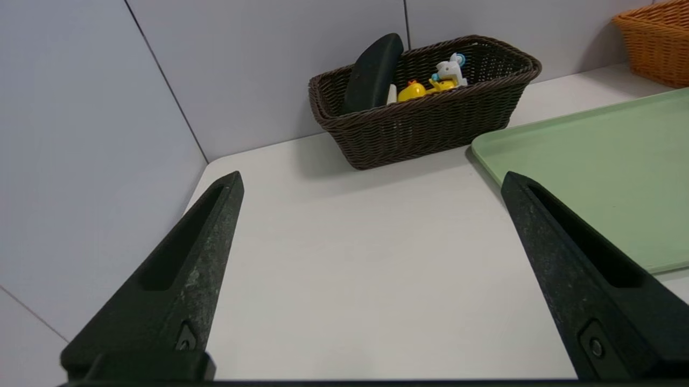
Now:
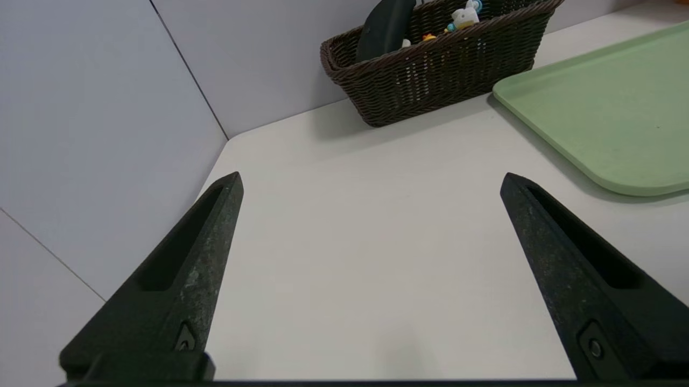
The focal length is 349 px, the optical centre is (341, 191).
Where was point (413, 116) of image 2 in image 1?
[395, 161]
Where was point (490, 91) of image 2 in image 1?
[468, 144]
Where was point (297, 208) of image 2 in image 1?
[282, 253]
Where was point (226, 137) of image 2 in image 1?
[206, 161]
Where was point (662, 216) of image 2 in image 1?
hidden
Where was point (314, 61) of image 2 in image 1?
[300, 94]
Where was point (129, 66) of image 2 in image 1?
[113, 95]
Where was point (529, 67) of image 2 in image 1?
[505, 126]
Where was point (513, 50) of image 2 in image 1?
[492, 111]
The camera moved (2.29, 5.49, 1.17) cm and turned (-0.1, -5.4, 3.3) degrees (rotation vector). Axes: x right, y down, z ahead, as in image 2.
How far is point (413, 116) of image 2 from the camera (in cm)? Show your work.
Same point in image 1: (395, 161)
Lens distortion: small
Without the rotation = (395, 161) rotated by (0.1, 5.4, -3.3) degrees = (427, 156)
Parallax in y = 156 - 116 = 40 px
Pixels from centre = 156 - 191 = -35 px
Depth = (focal length * move down - pixels from centre * move ahead) / parallax = (349 * 5.49 - (-35) * 1.17) / 40 = (1916.01 - (-40.95)) / 40 = 1956.96 / 40 = 48.9 cm
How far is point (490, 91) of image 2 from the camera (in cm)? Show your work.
Same point in image 1: (468, 144)
Lens distortion: small
Without the rotation = (468, 144) rotated by (0.1, 5.4, -3.3) degrees = (504, 133)
Parallax in y = 133 - 91 = 42 px
Pixels from centre = 133 - 191 = -58 px
Depth = (focal length * move down - pixels from centre * move ahead) / parallax = (349 * 5.49 - (-58) * 1.17) / 42 = (1916.01 - (-67.86)) / 42 = 1983.87 / 42 = 47.2 cm
